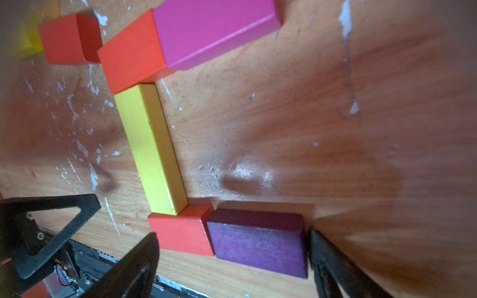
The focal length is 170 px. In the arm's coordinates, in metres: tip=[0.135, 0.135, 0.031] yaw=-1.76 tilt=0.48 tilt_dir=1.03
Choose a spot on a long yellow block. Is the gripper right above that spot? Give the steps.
Long yellow block: pixel (138, 101)
Going straight down, the gripper lands at: (240, 231)
Gap right in the picture ≈ -0.074 m
Gap up in the picture ≈ 0.069 m
Picture right, in the arm's axes = (cos(yaw), sin(yaw)) = (cos(-1.76), sin(-1.76)) = (-0.188, -0.982)
Picture up, in the arm's axes = (-sin(yaw), cos(yaw)) = (0.982, -0.188)
Move = gap right × picture right + gap up × picture up = -0.074 × (-0.188, -0.982) + 0.069 × (0.982, -0.188) = (0.082, 0.060) m
Target = tip + move = (0.135, 0.135) + (0.082, 0.060) = (0.217, 0.195) m
Length of the move = √(0.082² + 0.060²) = 0.102 m
Lined up (within 0.02 m)? 0.102 ≥ 0.02, so no
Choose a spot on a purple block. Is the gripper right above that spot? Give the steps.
Purple block: pixel (257, 239)
Going straight down, the gripper lands at: (240, 231)
Gap right in the picture ≈ 0.011 m
Gap up in the picture ≈ -0.001 m
Picture right, in the arm's axes = (cos(yaw), sin(yaw)) = (cos(-1.76), sin(-1.76)) = (-0.188, -0.982)
Picture up, in the arm's axes = (-sin(yaw), cos(yaw)) = (0.982, -0.188)
Move = gap right × picture right + gap up × picture up = 0.011 × (-0.188, -0.982) + (-0.001) × (0.982, -0.188) = (-0.003, -0.011) m
Target = tip + move = (0.135, 0.135) + (-0.003, -0.011) = (0.132, 0.124) m
Length of the move = √((-0.003)² + (-0.011)²) = 0.011 m
Lined up (within 0.02 m)? 0.011 < 0.02, so yes
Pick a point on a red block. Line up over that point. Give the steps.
Red block: pixel (181, 231)
Going straight down, the gripper lands at: (240, 231)
Gap right in the picture ≈ -0.046 m
Gap up in the picture ≈ -0.016 m
Picture right, in the arm's axes = (cos(yaw), sin(yaw)) = (cos(-1.76), sin(-1.76)) = (-0.188, -0.982)
Picture up, in the arm's axes = (-sin(yaw), cos(yaw)) = (0.982, -0.188)
Move = gap right × picture right + gap up × picture up = -0.046 × (-0.188, -0.982) + (-0.016) × (0.982, -0.188) = (-0.007, 0.048) m
Target = tip + move = (0.135, 0.135) + (-0.007, 0.048) = (0.128, 0.183) m
Length of the move = √((-0.007)² + 0.048²) = 0.049 m
Already lined up (within 0.02 m)? 0.049 ≥ 0.02, so no
